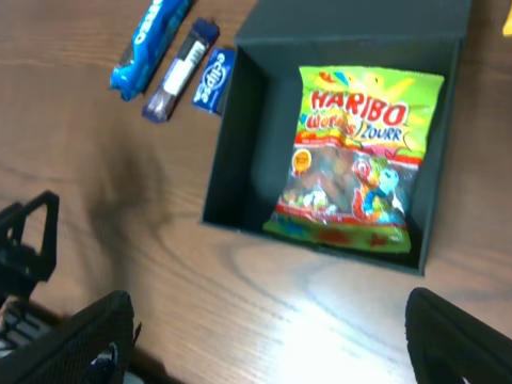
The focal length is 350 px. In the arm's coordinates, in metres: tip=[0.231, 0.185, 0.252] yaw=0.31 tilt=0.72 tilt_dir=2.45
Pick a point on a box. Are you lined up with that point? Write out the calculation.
Box: pixel (403, 35)
Where the gripper would land if it went straight down: (382, 267)
Offset right in the image ≈ 0.035 m
Offset up in the image ≈ 0.183 m
Image right, in the arm's axes = (cos(yaw), sin(yaw)) = (cos(0.31), sin(0.31)) = (0.952, 0.305)
Image up, in the arm's axes = (-sin(yaw), cos(yaw)) = (-0.305, 0.952)
Move = offset right × image right + offset up × image up = 0.035 × (0.952, 0.305) + 0.183 × (-0.305, 0.952) = (-0.022, 0.185) m
New position = tip + move = (0.231, 0.185) + (-0.022, 0.185) = (0.209, 0.370) m
Distance to move = √((-0.022)² + 0.185²) = 0.186 m
Lined up (within 0.02 m)? 0.186 ≥ 0.02, so no
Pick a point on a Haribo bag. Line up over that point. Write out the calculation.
Haribo bag: pixel (368, 106)
Where the gripper would land if it went straight down: (382, 267)
Offset right in the image ≈ -0.003 m
Offset up in the image ≈ 0.152 m
Image right, in the arm's axes = (cos(yaw), sin(yaw)) = (cos(0.31), sin(0.31)) = (0.952, 0.305)
Image up, in the arm's axes = (-sin(yaw), cos(yaw)) = (-0.305, 0.952)
Move = offset right × image right + offset up × image up = -0.003 × (0.952, 0.305) + 0.152 × (-0.305, 0.952) = (-0.049, 0.144) m
New position = tip + move = (0.231, 0.185) + (-0.049, 0.144) = (0.182, 0.329) m
Distance to move = √((-0.049)² + 0.144²) = 0.152 m
Lined up already (within 0.02 m)? 0.152 ≥ 0.02, so no
